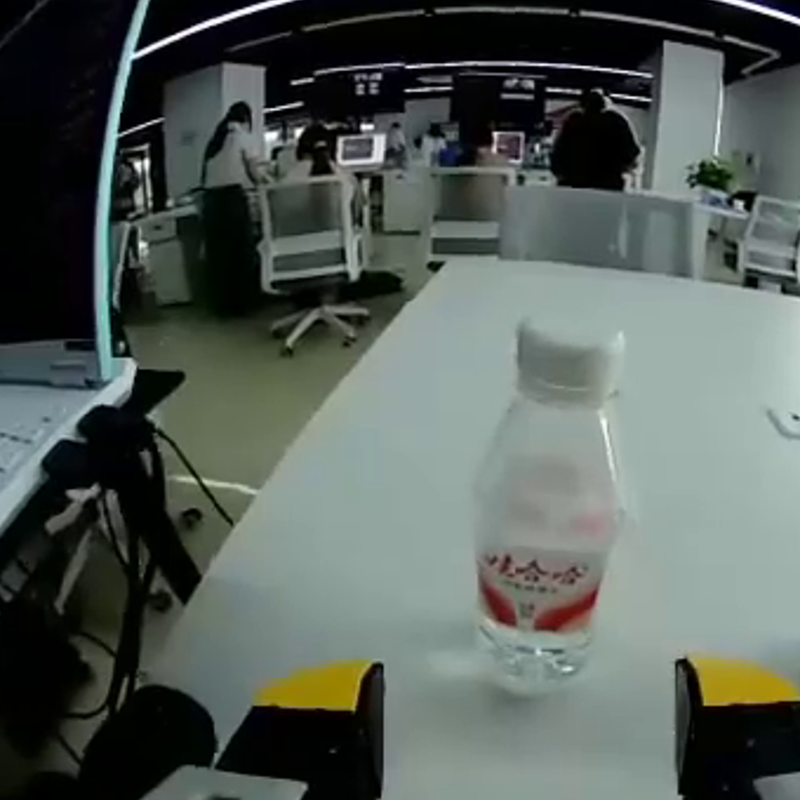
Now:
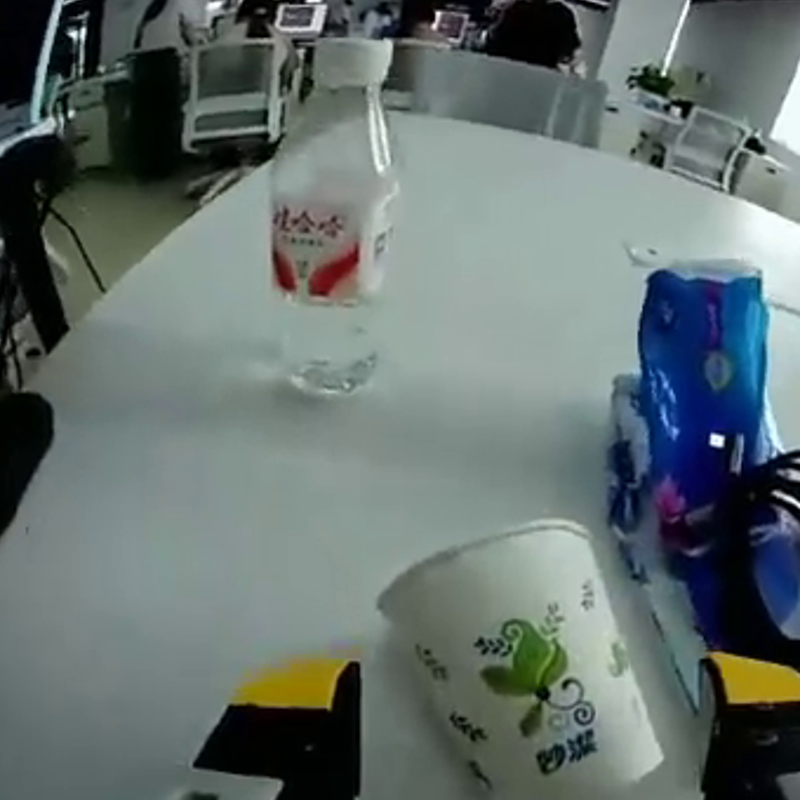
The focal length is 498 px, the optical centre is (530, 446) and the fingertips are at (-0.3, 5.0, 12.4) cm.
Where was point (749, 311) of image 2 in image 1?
out of view
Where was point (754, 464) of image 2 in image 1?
out of view
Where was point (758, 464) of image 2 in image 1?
out of view
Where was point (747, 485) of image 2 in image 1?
out of view
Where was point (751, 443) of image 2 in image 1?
out of view
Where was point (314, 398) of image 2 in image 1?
[526, 696]
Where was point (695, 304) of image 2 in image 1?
out of view
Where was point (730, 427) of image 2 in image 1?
out of view
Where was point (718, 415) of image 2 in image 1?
out of view
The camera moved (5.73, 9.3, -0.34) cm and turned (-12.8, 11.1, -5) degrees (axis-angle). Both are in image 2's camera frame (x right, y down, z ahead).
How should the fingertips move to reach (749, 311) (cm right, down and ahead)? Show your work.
Same point in image 1: out of view, so can't triangulate
Depth ≈ 21.4 cm
Right of the camera ≈ 10.4 cm
Down from the camera ≈ -6.4 cm
From the fingertips = (right, down, depth) - fingertips = (10.4, -6.4, 21.4) - (-0.3, 5.0, 12.4) = (10.7, -11.4, 9.0) cm
Is that point where the fingertips would close? no
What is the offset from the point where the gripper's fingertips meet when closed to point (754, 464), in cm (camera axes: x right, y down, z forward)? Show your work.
Same point in image 1: out of view, so can't triangulate
Depth ≈ 22.0 cm
Right of the camera ≈ 10.6 cm
Down from the camera ≈ 0.9 cm
From the fingertips = (right, down, depth) - fingertips = (10.6, 0.9, 22.0) - (-0.3, 5.0, 12.4) = (10.9, -4.1, 9.6) cm
Is that point where the fingertips would close? no
